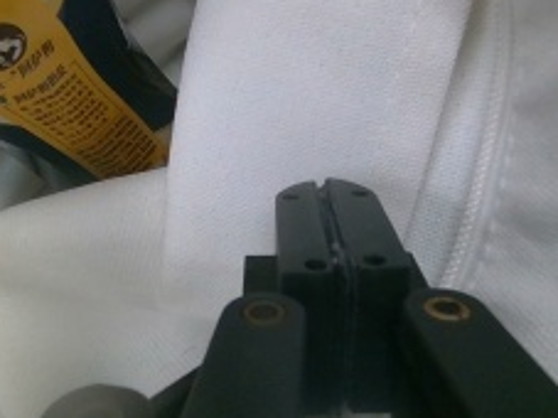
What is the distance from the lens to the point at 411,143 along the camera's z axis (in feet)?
0.34

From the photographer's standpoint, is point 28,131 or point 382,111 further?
point 28,131

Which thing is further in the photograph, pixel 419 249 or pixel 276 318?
pixel 419 249

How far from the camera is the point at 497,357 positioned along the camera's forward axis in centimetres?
6.2

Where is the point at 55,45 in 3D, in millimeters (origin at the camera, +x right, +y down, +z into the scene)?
(-48, -35, 114)

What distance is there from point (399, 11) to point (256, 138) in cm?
4.7

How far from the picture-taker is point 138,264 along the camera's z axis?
119mm

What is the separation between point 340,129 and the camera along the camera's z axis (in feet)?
0.36

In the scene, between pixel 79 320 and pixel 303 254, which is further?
pixel 79 320

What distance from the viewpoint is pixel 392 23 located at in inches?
4.90

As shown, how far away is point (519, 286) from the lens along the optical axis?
0.10 metres

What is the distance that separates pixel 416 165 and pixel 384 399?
4.5 centimetres

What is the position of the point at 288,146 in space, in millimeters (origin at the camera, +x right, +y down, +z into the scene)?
(2, -13, 112)

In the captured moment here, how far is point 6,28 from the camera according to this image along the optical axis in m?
0.10

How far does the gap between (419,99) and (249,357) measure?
64mm

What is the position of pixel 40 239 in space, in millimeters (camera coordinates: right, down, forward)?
(-52, 7, 117)

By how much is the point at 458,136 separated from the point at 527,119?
0.01 m

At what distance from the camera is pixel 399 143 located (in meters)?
0.10

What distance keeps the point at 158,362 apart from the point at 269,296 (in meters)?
0.05

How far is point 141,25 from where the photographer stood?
0.689 ft

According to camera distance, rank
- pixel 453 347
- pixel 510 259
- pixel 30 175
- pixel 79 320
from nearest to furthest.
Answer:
pixel 453 347 < pixel 510 259 < pixel 79 320 < pixel 30 175

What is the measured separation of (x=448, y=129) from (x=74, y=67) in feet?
0.28

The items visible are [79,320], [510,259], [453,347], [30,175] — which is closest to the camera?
[453,347]
